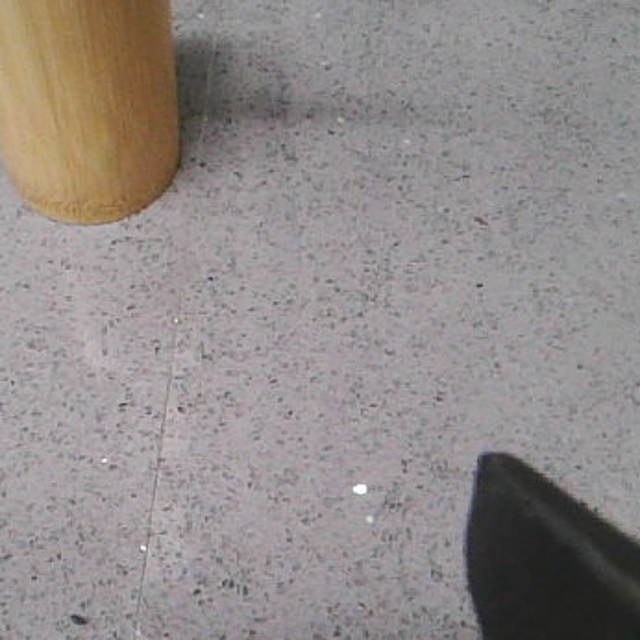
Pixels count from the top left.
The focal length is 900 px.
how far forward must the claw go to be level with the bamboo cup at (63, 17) 20.8 centimeters
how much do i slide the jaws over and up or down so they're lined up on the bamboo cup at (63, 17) left 4.1 centimeters, then up 4.9 centimeters
